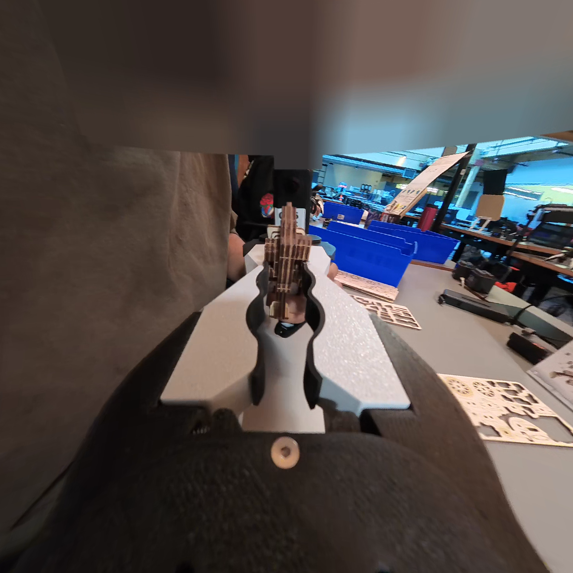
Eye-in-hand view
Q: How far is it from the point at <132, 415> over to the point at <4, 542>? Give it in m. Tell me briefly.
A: The estimated distance from the point at <4, 542> to the point at <132, 415> is 0.132m.
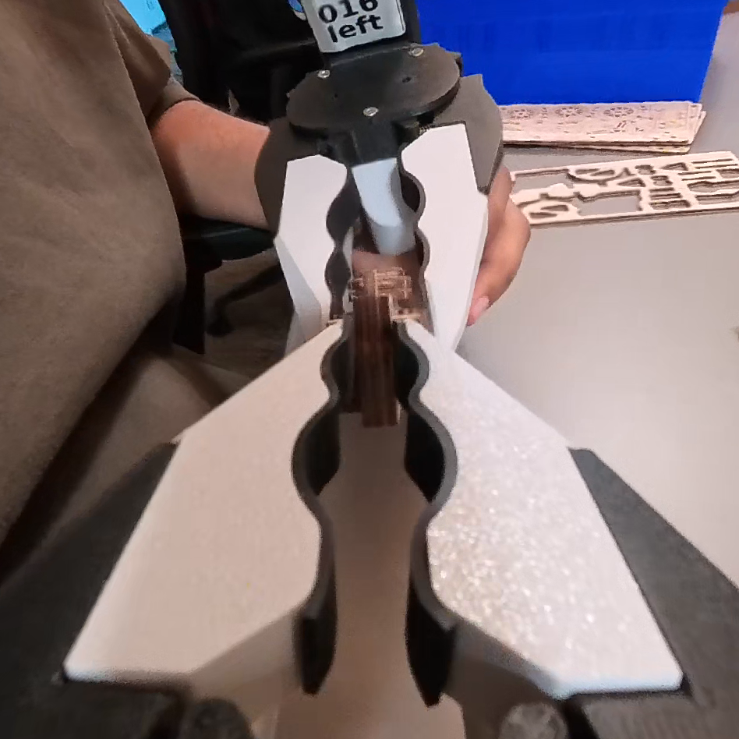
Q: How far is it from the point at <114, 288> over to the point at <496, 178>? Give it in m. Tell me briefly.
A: The estimated distance from the point at <496, 178> to the point at <114, 288> is 0.152m.
